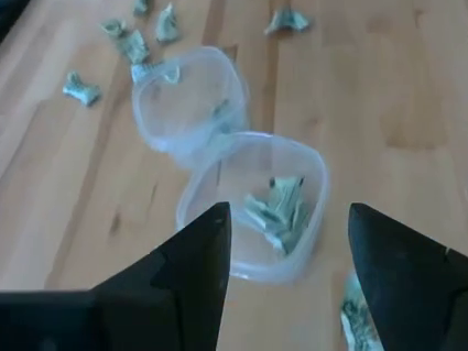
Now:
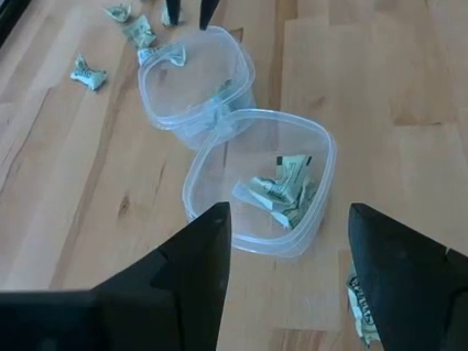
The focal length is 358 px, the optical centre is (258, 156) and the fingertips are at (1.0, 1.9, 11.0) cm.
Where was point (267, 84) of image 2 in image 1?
[260, 104]
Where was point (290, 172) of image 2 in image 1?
[283, 194]
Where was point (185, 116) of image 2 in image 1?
[178, 134]
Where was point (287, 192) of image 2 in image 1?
[281, 213]
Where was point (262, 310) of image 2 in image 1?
[256, 336]
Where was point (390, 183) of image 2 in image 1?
[383, 202]
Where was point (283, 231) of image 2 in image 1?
[277, 256]
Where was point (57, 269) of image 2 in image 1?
[49, 281]
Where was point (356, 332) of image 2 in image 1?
out of view
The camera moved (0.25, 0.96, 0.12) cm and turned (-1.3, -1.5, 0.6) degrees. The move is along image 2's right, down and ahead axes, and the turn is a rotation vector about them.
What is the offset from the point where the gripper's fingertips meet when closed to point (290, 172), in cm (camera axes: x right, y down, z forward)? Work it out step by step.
Same point in image 1: (283, 194)
Lens distortion: small
Corrected for the turn = (283, 194) rotated by (1.3, 1.5, -0.6) degrees = (293, 186)
Shift in y = 186 - 172 = 14 px
Pixels from centre = 186 - 156 = 30 px
Depth = (focal length * move down - pixels from centre * move ahead) / shift = (358 * 0.96 - 30 * 0.12) / 14 = (343.68 - 3.6) / 14 = 340.08 / 14 = 24.3 cm
Right of the camera = (x - centre x) * depth / focal length = (290 - 258) * 24.3 / 358 = 2.2 cm
Down from the camera = (y - centre y) * depth / focal length = (172 - 156) * 24.3 / 358 = 1.1 cm
Offset = (right, down, depth) - fingertips = (2.2, 1.1, 24.3) - (1.0, 1.9, 11.0) = (1.2, -0.8, 13.3) cm
Is that point where the fingertips would close? no
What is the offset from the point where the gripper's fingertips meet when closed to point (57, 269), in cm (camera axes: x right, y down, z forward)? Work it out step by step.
Same point in image 1: (49, 281)
Lens distortion: small
Corrected for the turn = (49, 281) rotated by (1.3, 1.5, -0.6) degrees = (64, 272)
Shift in x = 64 - 57 = 7 px, too small to triangulate
Estimated depth ~ 27.8 cm
Right of the camera ~ -15.8 cm
Down from the camera ~ 8.9 cm
Offset = (right, down, depth) - fingertips = (-15.8, 8.9, 27.8) - (1.0, 1.9, 11.0) = (-16.8, 7.0, 16.8) cm
Is that point where the fingertips would close? no
